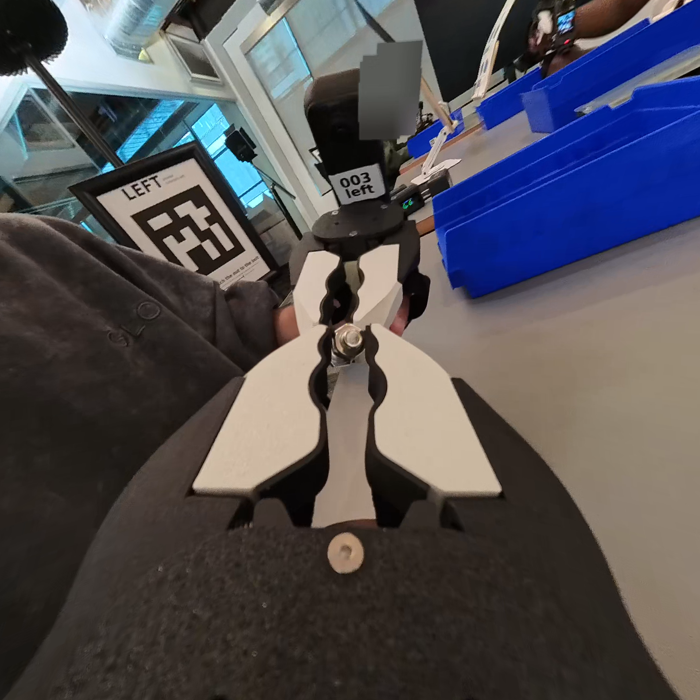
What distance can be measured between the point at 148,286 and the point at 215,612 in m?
0.426

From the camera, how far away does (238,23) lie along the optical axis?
3618 millimetres

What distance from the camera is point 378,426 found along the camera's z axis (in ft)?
0.254

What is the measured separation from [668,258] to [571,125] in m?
0.266

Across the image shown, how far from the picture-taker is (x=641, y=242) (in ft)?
1.029

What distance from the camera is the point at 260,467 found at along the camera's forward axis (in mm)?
67

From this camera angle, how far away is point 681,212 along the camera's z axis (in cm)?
29.8

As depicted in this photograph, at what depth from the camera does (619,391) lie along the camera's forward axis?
0.210 m

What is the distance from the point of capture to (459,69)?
2896 millimetres

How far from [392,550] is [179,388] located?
34.8 cm

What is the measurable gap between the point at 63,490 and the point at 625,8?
5.336 ft

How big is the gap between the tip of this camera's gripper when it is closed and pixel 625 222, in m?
0.357

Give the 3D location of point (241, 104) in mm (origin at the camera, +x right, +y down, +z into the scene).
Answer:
(-1490, -3389, 4047)

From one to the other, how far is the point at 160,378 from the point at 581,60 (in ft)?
3.874

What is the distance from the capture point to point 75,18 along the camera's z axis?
2.369 m

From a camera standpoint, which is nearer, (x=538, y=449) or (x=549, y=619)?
(x=549, y=619)

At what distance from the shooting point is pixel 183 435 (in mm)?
74

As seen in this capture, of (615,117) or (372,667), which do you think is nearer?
(372,667)

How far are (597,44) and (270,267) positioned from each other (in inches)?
46.22

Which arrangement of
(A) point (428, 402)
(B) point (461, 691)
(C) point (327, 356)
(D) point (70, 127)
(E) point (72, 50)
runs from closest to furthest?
1. (B) point (461, 691)
2. (A) point (428, 402)
3. (C) point (327, 356)
4. (E) point (72, 50)
5. (D) point (70, 127)

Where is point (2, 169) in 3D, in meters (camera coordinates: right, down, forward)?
(-3.132, -1.626, 2.649)

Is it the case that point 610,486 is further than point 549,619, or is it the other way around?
point 610,486

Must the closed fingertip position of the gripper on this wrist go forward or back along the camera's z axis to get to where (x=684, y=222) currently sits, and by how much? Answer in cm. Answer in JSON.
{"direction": "forward", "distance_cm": 16.1}

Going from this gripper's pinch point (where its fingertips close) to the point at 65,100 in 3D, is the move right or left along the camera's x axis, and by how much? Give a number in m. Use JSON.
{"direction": "left", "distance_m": 1.151}

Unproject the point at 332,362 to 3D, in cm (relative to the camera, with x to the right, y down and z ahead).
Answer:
(-0.9, 0.7, 15.9)

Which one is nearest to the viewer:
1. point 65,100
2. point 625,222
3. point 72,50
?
point 625,222

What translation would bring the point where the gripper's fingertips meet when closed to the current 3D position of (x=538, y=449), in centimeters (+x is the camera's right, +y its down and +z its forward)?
(13.4, 8.0, 6.5)
